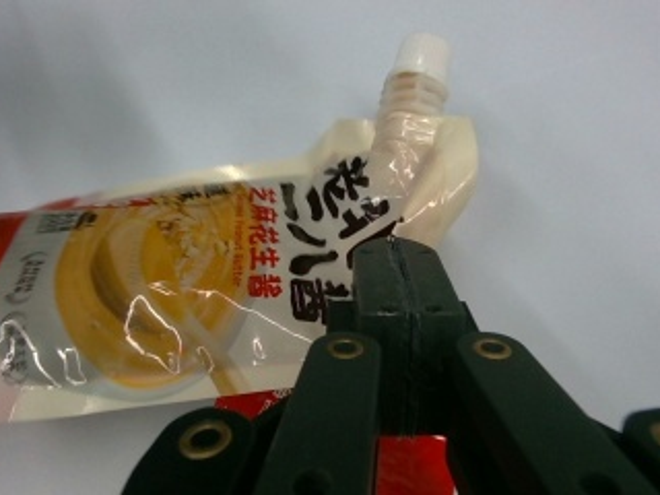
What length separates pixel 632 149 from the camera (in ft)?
0.531

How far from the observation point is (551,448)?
5.0 cm

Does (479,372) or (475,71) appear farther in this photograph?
(475,71)

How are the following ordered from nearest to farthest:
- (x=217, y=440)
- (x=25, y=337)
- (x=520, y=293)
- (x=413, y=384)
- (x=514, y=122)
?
(x=217, y=440) < (x=413, y=384) < (x=25, y=337) < (x=520, y=293) < (x=514, y=122)

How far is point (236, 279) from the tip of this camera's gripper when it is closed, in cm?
4.1

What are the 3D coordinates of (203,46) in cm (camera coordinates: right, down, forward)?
(-5.6, -8.9, 20.0)

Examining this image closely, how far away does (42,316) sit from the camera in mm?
115

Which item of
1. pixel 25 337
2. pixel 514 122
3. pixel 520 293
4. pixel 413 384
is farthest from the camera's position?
pixel 514 122

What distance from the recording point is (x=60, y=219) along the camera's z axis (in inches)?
5.09

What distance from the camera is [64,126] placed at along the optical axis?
0.595 feet

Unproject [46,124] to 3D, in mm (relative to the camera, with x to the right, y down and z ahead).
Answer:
(-112, -49, 182)

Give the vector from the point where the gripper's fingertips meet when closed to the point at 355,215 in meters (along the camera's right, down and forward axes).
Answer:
(-0.007, -0.015, 0.010)

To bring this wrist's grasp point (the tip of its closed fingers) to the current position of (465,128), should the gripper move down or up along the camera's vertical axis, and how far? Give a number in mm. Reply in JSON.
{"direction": "up", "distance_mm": 40}

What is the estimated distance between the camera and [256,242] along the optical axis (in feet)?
0.426

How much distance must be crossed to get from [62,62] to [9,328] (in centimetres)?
13.7

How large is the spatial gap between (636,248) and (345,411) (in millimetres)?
133

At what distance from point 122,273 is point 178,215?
0.076 ft

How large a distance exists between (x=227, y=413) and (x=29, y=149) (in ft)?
0.539

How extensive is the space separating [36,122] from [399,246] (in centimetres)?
16.2

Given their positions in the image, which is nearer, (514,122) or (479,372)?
(479,372)

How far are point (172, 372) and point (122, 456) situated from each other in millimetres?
34

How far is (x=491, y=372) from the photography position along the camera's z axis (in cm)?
6.5

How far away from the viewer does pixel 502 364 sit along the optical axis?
2.66 inches

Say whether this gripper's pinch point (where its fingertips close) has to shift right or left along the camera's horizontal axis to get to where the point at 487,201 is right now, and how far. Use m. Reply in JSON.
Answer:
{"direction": "right", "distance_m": 0.041}

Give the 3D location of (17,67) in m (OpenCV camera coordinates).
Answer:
(-0.135, -0.078, 0.199)

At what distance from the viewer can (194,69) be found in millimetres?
193

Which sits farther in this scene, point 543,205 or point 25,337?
point 543,205
